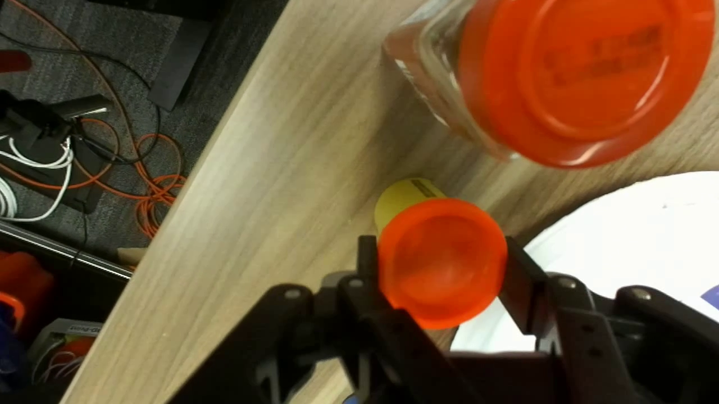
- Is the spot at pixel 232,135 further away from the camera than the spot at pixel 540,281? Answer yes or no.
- yes
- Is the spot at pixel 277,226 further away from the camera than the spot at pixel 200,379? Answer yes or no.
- yes
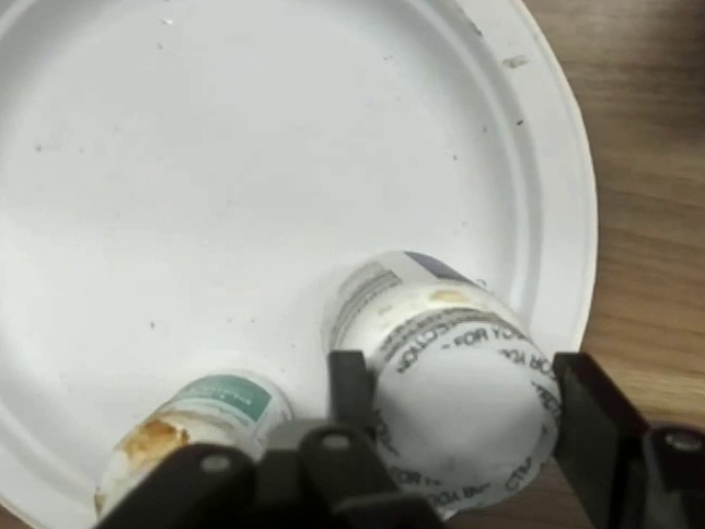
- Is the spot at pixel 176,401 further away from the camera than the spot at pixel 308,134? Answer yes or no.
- no
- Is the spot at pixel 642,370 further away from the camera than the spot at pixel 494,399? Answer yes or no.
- yes
